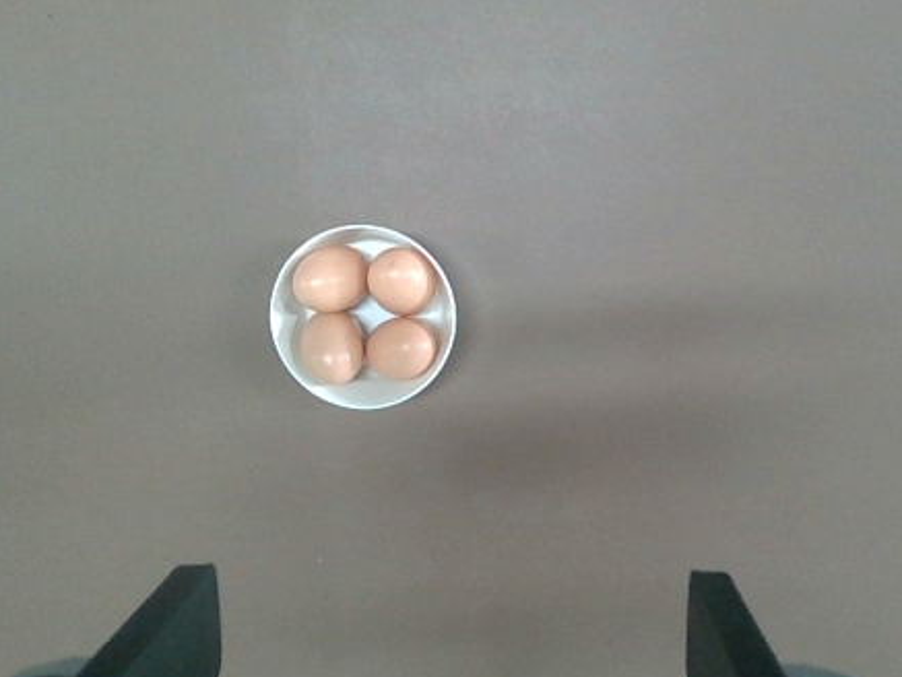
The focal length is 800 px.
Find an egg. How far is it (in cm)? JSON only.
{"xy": [329, 283], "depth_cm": 50.4}
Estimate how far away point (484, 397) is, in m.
0.565
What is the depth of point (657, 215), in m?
0.548
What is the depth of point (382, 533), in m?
0.578
